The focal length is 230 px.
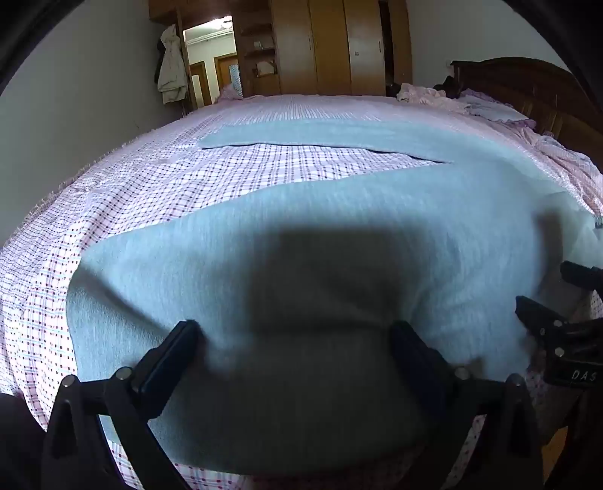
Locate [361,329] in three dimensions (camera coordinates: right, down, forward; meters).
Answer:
(0.026, 0.028, 0.086)

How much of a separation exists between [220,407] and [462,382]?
0.081 metres

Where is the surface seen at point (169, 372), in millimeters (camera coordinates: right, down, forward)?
(-43, 40, 65)

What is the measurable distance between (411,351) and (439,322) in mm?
28

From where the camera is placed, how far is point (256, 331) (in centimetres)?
8.6

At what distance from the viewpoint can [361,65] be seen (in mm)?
2121

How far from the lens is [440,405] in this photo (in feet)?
0.153

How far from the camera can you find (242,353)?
8.1 cm

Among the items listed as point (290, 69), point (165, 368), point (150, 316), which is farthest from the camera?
point (290, 69)

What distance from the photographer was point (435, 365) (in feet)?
0.189

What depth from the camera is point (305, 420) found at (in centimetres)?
6.5

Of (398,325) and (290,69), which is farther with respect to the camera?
(290,69)

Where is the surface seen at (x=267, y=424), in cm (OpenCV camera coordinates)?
(-0.9, 5.8, 6.5)

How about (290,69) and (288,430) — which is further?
(290,69)

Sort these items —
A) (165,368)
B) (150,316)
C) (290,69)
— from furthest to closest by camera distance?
(290,69)
(150,316)
(165,368)

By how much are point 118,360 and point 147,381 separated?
37 mm

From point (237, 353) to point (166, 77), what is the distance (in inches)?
122.39

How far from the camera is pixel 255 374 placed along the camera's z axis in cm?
7.6

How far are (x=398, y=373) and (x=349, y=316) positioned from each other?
0.030 metres

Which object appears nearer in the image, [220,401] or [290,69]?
[220,401]

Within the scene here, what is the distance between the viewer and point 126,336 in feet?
0.261

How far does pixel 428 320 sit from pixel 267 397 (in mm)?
72

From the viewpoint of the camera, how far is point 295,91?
246.5 cm
